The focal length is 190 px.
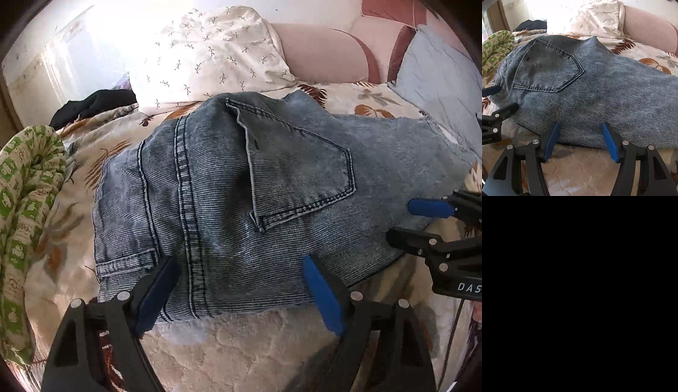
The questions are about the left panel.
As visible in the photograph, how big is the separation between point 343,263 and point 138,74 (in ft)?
1.660

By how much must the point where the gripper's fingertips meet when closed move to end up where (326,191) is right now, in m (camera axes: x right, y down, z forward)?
(0.070, -0.047, 0.005)

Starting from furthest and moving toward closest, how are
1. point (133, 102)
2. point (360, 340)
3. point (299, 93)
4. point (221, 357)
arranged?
point (133, 102) > point (299, 93) > point (221, 357) > point (360, 340)

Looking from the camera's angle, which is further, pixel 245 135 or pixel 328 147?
pixel 328 147

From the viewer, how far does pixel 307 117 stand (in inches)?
7.64

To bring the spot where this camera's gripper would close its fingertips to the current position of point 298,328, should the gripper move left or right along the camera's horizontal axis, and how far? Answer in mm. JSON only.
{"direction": "right", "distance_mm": 38}

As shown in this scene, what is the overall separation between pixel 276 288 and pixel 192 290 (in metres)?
0.050

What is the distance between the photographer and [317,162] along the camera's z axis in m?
0.153

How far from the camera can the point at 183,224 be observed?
11.3 cm

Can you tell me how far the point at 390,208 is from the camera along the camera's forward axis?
0.125 meters

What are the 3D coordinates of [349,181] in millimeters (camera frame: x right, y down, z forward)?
(100, -23, 143)

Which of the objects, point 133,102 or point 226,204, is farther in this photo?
point 133,102

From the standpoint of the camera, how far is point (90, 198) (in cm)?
20.1

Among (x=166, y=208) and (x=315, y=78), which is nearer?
(x=166, y=208)

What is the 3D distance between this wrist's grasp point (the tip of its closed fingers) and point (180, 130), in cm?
10.6

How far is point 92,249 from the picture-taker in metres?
0.149

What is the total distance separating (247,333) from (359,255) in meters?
0.092

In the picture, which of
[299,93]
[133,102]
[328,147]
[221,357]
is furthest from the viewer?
[133,102]

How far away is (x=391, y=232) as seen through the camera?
110 millimetres

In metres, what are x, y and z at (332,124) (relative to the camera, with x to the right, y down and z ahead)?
(0.114, -0.099, 0.186)

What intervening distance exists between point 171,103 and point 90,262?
1.118 feet

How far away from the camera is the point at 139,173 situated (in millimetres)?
125

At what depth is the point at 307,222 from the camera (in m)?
0.121

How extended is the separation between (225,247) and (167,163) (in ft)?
0.235

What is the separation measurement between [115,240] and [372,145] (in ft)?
0.988

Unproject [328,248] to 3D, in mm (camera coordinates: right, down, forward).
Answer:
(61, 28, 112)

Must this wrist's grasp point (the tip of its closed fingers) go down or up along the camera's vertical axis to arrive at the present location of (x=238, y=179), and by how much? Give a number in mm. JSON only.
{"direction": "up", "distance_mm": 52}
